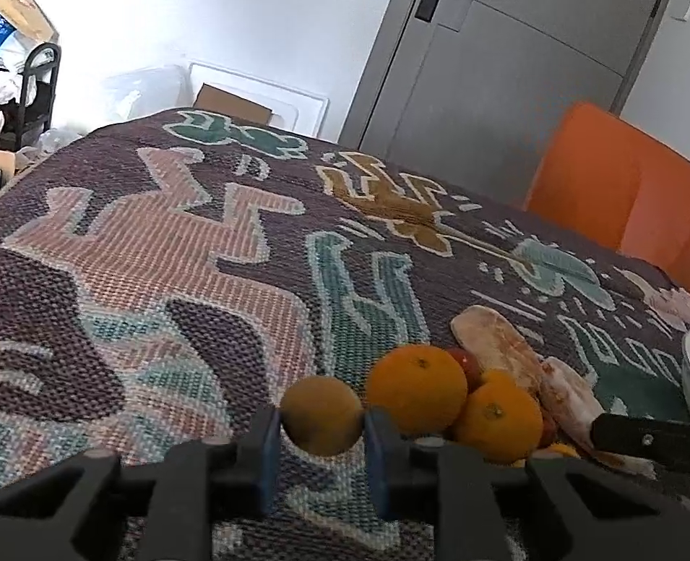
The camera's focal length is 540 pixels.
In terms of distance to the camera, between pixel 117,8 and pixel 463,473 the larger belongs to pixel 117,8.
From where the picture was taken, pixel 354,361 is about 0.250m away.
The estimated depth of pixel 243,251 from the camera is 0.301m.
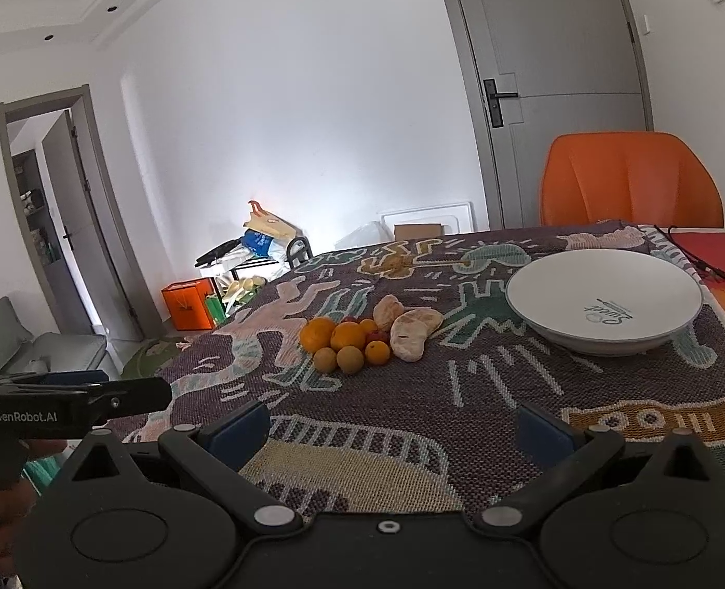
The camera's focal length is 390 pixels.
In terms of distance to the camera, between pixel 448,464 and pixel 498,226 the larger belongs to pixel 498,226.
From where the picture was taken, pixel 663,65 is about 0.998m away.
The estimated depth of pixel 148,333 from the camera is 2.781m.
